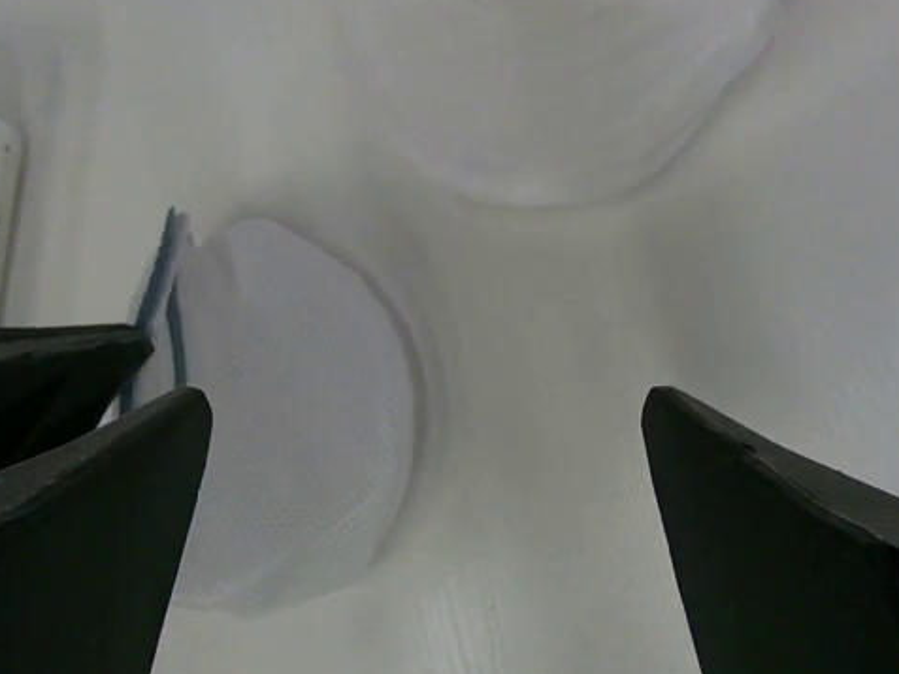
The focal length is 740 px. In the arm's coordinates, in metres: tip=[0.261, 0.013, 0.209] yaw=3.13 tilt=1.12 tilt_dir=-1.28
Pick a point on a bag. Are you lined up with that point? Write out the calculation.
Bag: pixel (541, 48)
Where the gripper would land if lowered straight down: (662, 408)
Error right in the image ≈ -0.032 m
Error up in the image ≈ 0.149 m
Image right, in the arm's axes = (cos(yaw), sin(yaw)) = (cos(3.13), sin(3.13)) = (-1.000, 0.012)
Image up, in the arm's axes = (-sin(yaw), cos(yaw)) = (-0.012, -1.000)
Move = error right * image right + error up * image up = -0.032 * (-1.000, 0.012) + 0.149 * (-0.012, -1.000) = (0.030, -0.149) m
New position = tip + move = (0.261, 0.013) + (0.030, -0.149) = (0.291, -0.136) m
Distance to move = sqrt(0.030^2 + (-0.149)^2) = 0.152 m
Lined up (within 0.02 m)? 0.152 >= 0.02, so no
